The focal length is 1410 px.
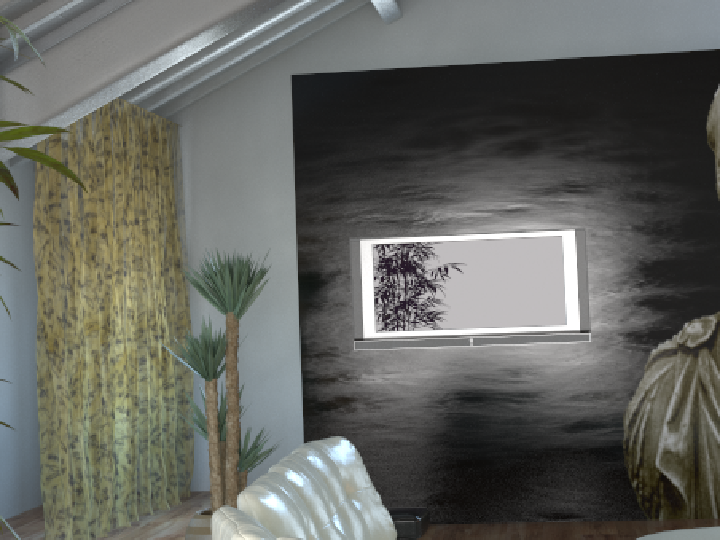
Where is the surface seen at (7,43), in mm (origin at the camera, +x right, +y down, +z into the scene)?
(-1764, -1132, 7030)

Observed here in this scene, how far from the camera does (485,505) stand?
8.02m

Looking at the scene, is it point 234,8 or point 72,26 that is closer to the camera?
point 234,8

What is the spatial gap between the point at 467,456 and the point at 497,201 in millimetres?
1449

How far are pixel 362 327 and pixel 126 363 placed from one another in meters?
11.4

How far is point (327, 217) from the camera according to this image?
8.16 m

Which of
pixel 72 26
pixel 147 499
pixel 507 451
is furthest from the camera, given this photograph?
pixel 147 499

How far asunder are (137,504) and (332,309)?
7.00 meters

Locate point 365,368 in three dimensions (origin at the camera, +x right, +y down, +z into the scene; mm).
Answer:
(33, 561, 8122)

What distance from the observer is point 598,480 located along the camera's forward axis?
7.93m

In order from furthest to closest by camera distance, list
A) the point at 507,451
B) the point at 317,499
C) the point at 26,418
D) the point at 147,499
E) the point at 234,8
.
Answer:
the point at 147,499 → the point at 26,418 → the point at 507,451 → the point at 234,8 → the point at 317,499

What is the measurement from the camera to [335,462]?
4.83 m

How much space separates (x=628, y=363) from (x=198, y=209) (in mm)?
3487

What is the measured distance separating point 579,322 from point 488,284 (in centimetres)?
55

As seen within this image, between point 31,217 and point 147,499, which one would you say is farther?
point 147,499

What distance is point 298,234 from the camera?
818cm

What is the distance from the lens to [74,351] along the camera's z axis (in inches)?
636

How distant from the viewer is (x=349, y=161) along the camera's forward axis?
8156 millimetres

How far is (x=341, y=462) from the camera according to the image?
4870 millimetres

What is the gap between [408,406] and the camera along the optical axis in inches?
318

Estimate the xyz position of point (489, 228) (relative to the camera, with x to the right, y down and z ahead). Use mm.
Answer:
(740, -237, 8041)

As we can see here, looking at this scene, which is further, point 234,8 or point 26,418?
point 26,418

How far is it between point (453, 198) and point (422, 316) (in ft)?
2.28
